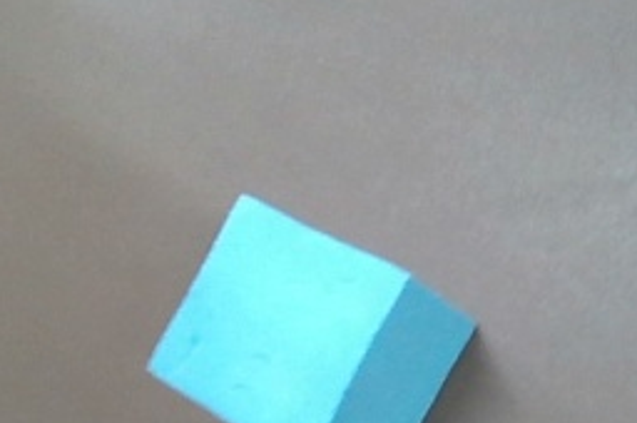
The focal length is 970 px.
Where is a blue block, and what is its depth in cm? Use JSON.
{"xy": [304, 339], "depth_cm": 26.5}
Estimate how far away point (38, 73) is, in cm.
41.4
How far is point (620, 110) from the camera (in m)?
0.29
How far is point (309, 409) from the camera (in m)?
0.26
